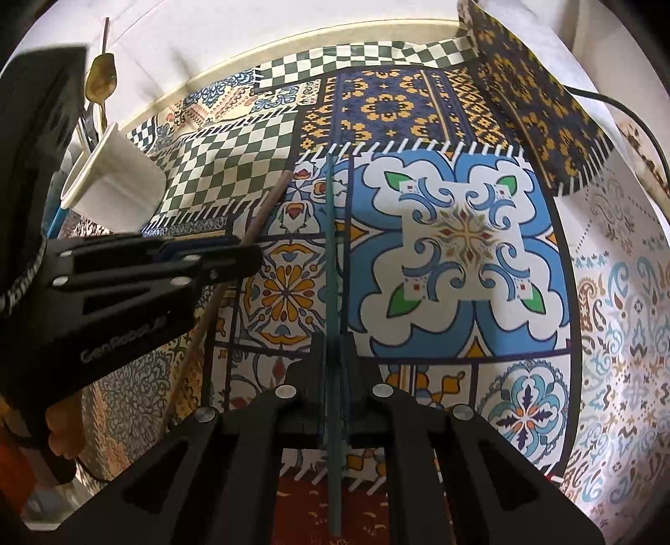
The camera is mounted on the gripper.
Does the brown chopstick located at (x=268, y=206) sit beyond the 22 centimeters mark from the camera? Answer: No
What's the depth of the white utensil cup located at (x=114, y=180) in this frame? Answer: Depth: 14.9 centimeters.
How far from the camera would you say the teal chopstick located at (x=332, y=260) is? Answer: It's about 13.8 centimeters away.
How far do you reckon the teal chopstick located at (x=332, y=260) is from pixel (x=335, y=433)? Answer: Around 8.8 centimeters, point to point.
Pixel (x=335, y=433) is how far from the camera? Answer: I'd estimate 10.5 centimeters.
